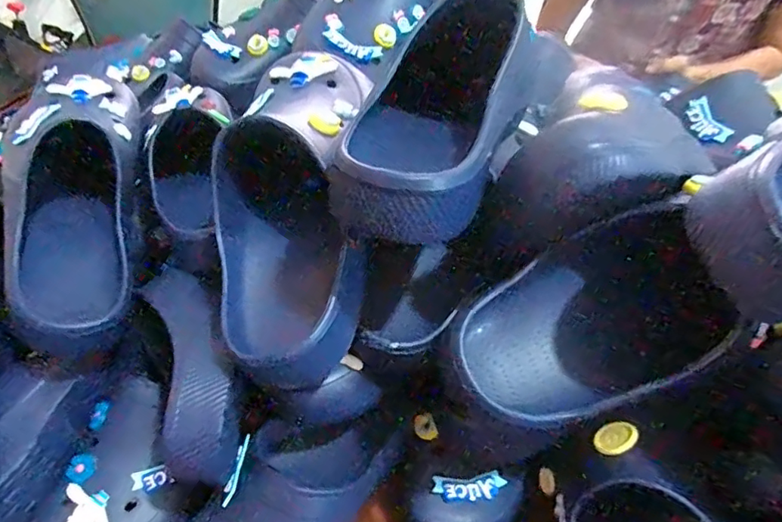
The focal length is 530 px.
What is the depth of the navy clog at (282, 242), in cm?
42.6
